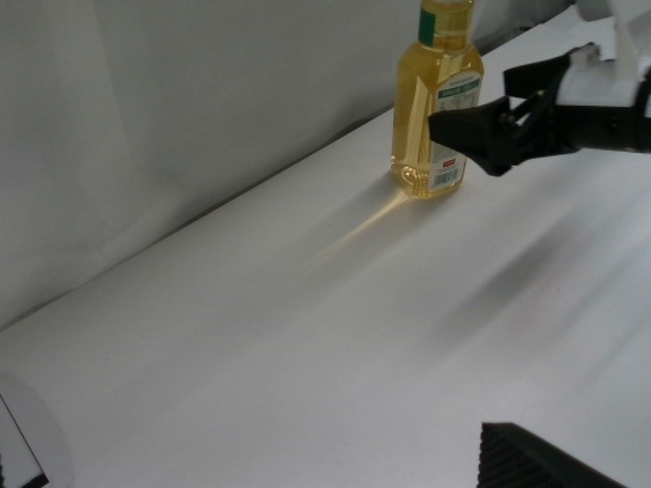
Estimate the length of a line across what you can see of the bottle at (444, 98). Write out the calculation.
Real size ≈ 6.3 cm
Edges: (396, 95), (476, 101)
Apparent size = sqrt((476 - 396)^2 + (101 - 95)^2) = 80 px
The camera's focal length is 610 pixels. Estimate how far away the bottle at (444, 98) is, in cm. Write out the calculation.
Depth = focal length * real size / apparent size = 610 * 6.3 / 80 = 48.0 cm
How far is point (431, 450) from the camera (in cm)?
40.0
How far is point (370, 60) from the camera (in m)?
0.606
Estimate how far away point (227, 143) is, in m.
0.535
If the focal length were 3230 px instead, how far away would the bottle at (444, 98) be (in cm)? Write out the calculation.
Depth = focal length * real size / apparent size = 3230 * 6.3 / 80 = 254.4 cm
